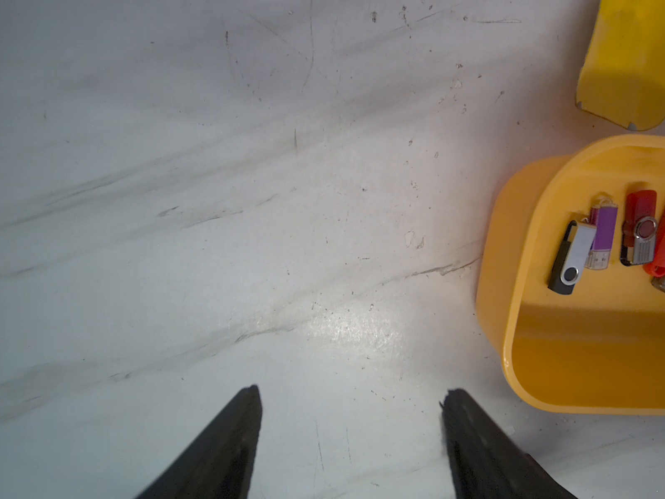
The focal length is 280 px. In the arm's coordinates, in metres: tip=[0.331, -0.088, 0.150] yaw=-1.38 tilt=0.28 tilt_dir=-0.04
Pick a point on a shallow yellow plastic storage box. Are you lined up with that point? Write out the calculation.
Shallow yellow plastic storage box: at (616, 349)
Where the gripper would land: (347, 278)
Error right in the picture ≈ 0.235 m
Error up in the picture ≈ -0.064 m
Picture right, in the arm's axes = (cos(yaw), sin(yaw)) = (cos(-1.38), sin(-1.38)) = (0.190, -0.982)
Picture up, in the arm's axes = (-sin(yaw), cos(yaw)) = (0.982, 0.190)
Move = error right · picture right + error up · picture up = 0.235 · (0.190, -0.982) + (-0.064) · (0.982, 0.190) = (-0.018, -0.243) m
Goal = tip + move = (0.331, -0.088) + (-0.018, -0.243) = (0.313, -0.331) m
Distance to move = √((-0.018)² + (-0.243)²) = 0.244 m
Lined up (within 0.02 m)? 0.244 ≥ 0.02, so no
